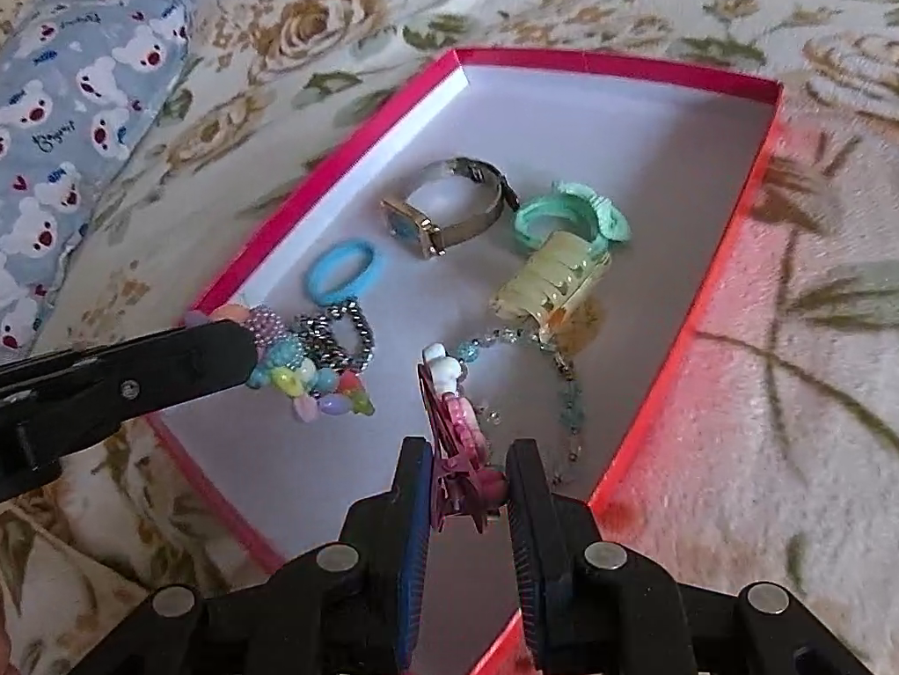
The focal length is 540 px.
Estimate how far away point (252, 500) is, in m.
0.208
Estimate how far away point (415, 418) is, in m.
0.206
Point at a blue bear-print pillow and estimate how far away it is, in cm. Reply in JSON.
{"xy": [48, 125], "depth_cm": 47.6}
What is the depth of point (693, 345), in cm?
18.4
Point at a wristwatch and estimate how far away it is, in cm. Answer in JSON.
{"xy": [425, 237], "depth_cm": 24.3}
